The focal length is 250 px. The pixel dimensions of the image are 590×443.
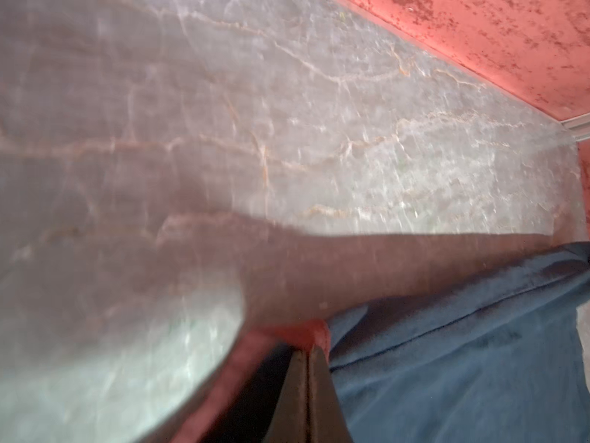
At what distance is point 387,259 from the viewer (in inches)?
7.44

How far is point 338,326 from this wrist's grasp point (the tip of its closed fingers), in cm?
7.0

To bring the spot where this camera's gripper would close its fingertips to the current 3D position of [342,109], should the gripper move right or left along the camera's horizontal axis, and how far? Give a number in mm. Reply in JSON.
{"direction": "right", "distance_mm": 31}

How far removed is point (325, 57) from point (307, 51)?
0.049 feet

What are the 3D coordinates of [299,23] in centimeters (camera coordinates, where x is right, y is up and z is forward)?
(0.4, 13.1, 17.4)

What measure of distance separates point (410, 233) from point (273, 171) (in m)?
0.127

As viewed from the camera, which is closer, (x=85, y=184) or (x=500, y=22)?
(x=85, y=184)

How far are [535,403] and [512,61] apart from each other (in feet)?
1.218

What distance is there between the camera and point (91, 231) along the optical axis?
0.115 m

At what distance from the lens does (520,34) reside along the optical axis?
24.9 centimetres

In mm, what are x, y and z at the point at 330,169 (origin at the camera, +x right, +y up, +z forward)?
(25, 34, 174)

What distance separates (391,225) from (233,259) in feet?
0.412

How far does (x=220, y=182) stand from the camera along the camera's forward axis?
0.463 feet

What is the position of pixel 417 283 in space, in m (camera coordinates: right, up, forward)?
(0.103, -0.048, 0.201)

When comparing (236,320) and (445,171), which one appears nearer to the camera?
(236,320)

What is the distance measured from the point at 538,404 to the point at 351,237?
0.989 feet

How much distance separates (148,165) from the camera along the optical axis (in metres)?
0.127

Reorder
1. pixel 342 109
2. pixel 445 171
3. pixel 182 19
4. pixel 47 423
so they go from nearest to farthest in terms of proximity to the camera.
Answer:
pixel 47 423 → pixel 182 19 → pixel 342 109 → pixel 445 171

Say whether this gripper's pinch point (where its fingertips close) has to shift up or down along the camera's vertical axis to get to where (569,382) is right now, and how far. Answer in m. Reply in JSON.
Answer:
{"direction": "down", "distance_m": 0.143}

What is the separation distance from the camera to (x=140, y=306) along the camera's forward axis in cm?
12.0

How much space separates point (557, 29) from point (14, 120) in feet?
1.439

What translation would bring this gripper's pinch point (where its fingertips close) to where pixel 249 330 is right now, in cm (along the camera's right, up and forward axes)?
(-3.1, -0.7, 4.5)

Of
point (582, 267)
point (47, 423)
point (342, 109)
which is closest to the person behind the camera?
point (47, 423)

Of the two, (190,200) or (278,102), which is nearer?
(190,200)

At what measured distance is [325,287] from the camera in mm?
164

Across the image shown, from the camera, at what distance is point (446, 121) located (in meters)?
0.240

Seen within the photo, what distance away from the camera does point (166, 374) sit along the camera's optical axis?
0.122 m
